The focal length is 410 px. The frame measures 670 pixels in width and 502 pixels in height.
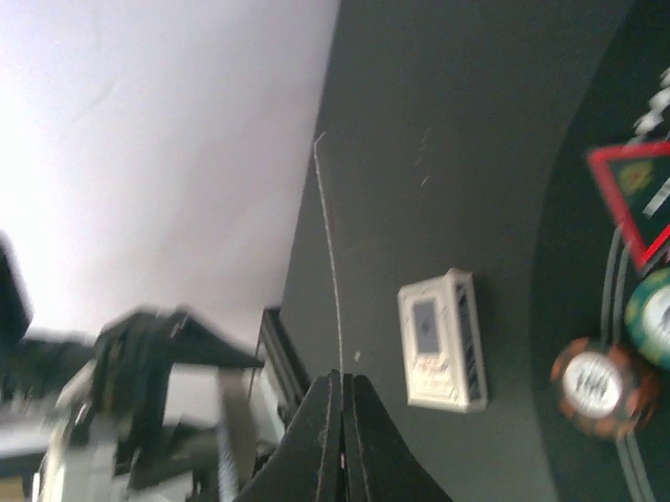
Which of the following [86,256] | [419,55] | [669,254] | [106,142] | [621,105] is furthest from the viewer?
[86,256]

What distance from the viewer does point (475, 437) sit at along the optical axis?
0.921 ft

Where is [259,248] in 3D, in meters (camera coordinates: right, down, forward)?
(-0.124, -0.007, 0.713)

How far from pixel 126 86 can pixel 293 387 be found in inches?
18.75

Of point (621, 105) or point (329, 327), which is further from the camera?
point (329, 327)

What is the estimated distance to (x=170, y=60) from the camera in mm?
546

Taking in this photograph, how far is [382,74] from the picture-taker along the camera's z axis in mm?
415

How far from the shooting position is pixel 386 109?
40.6 centimetres

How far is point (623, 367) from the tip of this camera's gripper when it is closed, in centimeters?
15.5

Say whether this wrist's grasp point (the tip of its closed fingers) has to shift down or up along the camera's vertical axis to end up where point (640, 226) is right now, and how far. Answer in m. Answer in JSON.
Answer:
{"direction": "up", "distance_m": 0.045}

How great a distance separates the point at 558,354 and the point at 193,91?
0.55 meters

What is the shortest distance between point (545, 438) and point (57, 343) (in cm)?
31.2

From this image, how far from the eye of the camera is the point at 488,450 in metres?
0.27

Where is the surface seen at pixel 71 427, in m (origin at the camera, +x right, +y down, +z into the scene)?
(-0.129, 0.087, 0.202)

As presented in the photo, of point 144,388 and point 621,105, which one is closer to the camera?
point 621,105

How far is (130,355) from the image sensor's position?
259 mm

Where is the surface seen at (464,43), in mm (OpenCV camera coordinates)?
(101, -158, 307)

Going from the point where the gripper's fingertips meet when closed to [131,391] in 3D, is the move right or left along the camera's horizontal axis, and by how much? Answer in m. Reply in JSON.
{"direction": "left", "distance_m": 0.127}

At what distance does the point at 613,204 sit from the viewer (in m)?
0.19

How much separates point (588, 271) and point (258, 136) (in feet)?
1.71

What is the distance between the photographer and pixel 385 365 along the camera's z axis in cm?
38.9

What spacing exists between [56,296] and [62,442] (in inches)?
20.84

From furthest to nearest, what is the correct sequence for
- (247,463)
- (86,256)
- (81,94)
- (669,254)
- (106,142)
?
(86,256) > (106,142) > (81,94) > (247,463) > (669,254)

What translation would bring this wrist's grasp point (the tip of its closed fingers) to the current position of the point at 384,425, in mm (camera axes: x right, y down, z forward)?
(6, -5, -29)

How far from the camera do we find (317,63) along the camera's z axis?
61.2cm

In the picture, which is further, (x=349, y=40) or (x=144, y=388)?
(x=349, y=40)

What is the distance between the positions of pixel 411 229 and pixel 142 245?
464mm
